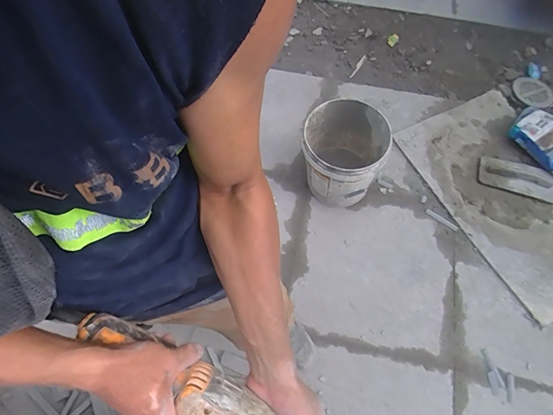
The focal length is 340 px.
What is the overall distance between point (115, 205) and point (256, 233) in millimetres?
159

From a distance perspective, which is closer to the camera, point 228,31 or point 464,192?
point 228,31

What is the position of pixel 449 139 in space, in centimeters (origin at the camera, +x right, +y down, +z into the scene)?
(71.4, -28.2, 139.6)

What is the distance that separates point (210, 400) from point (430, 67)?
68.19 inches

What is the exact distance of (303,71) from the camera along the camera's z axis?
5.497 ft

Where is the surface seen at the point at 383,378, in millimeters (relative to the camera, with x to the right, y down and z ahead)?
(344, 546, 1091)

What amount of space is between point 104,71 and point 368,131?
3.919ft

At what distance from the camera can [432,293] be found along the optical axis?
117.2 centimetres

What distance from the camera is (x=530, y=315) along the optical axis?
110.7cm

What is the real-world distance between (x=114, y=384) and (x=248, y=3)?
340 mm

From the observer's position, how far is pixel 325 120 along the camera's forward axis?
123.8 cm

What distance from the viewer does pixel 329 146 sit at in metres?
1.34

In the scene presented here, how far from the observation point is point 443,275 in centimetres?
119.4

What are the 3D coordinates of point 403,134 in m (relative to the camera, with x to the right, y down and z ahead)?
(0.539, -0.307, 1.433)

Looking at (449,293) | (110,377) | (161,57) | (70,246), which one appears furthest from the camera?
(449,293)

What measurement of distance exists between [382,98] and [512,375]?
116.3 cm

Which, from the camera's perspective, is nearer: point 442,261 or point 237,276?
point 237,276

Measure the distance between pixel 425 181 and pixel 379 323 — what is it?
0.58m

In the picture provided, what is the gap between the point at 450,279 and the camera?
3.894ft

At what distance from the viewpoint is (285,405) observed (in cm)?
36.7

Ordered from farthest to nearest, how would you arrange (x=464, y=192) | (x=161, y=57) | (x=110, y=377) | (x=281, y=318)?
(x=464, y=192)
(x=281, y=318)
(x=110, y=377)
(x=161, y=57)

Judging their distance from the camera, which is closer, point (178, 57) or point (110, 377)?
point (178, 57)

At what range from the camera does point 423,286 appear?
3.898 ft
